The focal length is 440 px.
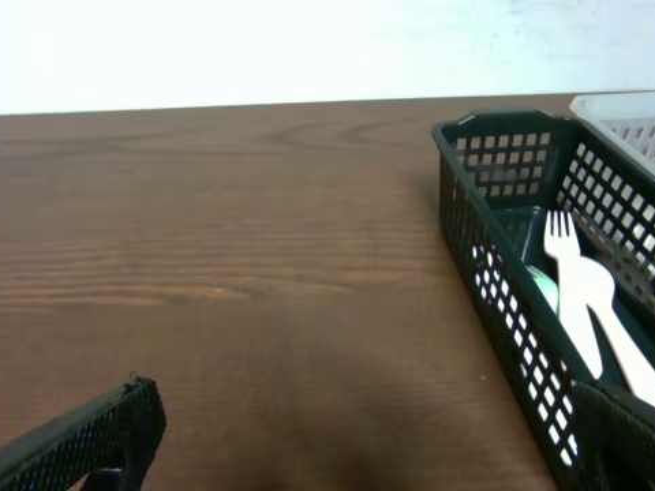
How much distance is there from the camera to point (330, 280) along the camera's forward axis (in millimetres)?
335

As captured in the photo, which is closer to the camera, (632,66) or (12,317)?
(12,317)

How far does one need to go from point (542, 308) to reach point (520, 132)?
0.676ft

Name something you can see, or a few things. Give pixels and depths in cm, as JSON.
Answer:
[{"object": "black basket", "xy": [509, 300], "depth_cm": 23.9}, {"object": "fork", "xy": [569, 289], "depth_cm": 29.9}]

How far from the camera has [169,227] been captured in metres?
0.394

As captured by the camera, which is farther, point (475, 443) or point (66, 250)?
point (66, 250)

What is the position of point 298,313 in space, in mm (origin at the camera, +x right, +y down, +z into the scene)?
(-20, 47, 313)

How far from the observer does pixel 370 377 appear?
0.886 ft

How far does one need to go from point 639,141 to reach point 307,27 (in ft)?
1.266

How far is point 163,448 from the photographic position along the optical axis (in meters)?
0.244

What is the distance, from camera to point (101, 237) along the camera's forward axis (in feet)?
1.267

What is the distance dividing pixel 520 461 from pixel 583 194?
0.706 ft

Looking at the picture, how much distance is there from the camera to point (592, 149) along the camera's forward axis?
0.321 metres

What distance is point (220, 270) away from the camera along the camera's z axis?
0.348 metres

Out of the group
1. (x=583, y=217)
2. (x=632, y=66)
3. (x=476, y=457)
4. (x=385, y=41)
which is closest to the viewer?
(x=476, y=457)

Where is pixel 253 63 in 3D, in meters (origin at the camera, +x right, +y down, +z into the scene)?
(-0.093, -0.229, 0.564)

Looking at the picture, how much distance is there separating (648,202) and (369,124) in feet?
1.077

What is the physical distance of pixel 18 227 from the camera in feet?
1.322
